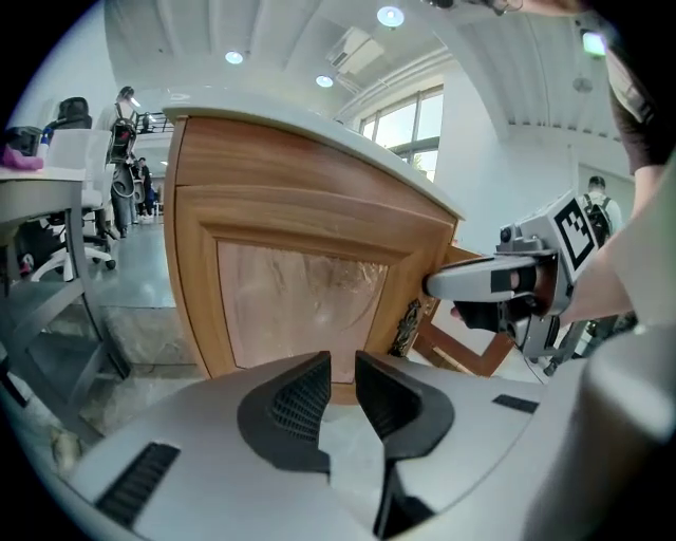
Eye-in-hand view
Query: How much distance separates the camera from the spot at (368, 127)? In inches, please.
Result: Approx. 171.4 in
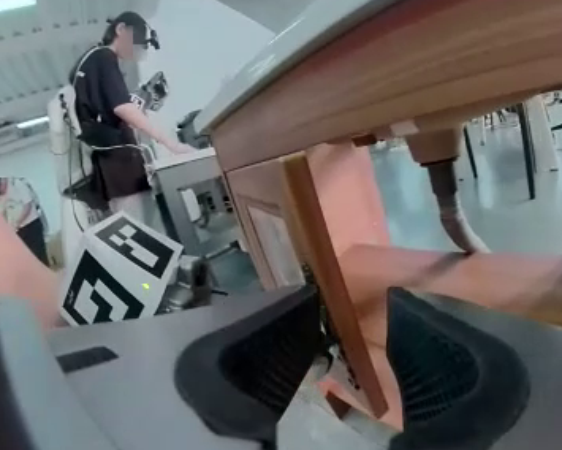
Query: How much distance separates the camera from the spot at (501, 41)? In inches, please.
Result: Approx. 2.3 in
